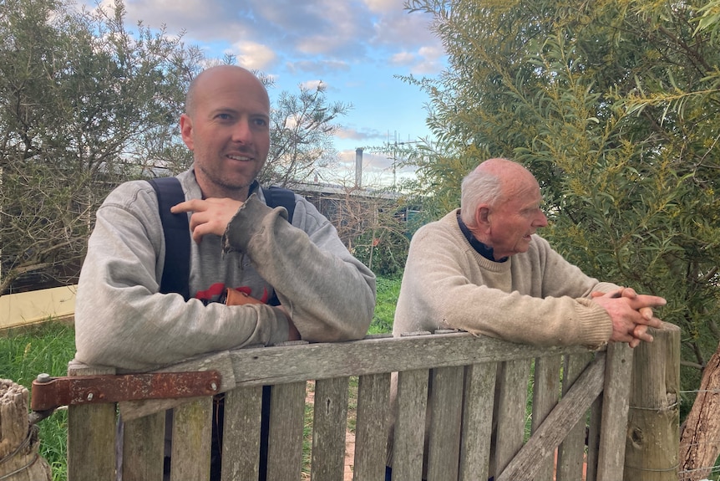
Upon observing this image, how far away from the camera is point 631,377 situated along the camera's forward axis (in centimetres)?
212

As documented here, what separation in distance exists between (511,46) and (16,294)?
6.44 meters

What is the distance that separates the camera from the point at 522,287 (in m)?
2.26

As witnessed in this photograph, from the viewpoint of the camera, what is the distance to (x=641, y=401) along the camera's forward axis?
6.92 ft

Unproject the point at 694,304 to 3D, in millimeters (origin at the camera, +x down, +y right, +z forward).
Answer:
(371, 1929, 2703)

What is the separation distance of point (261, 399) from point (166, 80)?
6384 mm

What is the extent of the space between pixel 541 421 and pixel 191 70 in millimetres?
6837

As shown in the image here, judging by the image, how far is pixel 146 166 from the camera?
20.4 feet

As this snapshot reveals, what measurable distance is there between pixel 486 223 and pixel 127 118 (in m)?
5.71

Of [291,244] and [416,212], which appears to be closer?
[291,244]

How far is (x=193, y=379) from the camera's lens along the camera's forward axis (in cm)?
133

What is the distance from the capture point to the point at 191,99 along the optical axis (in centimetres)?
163

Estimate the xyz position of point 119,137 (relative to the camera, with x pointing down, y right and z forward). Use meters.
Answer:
(-1.35, -3.16, 6.16)

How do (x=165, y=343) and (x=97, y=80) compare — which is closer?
(x=165, y=343)

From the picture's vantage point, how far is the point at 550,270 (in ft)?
7.79

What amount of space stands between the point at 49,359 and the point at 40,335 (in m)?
1.73

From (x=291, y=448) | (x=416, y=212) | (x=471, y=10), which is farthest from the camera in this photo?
(x=416, y=212)

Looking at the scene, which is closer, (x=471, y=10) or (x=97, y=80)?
(x=471, y=10)

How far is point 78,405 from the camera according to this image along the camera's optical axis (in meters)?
1.25

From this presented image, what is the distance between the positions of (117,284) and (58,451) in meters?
2.72

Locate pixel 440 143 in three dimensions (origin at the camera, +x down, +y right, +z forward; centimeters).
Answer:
(-84, 70, 405)

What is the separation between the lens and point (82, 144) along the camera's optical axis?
19.4ft

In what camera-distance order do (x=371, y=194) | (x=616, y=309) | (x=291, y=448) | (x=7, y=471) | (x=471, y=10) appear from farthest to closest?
(x=371, y=194), (x=471, y=10), (x=616, y=309), (x=291, y=448), (x=7, y=471)
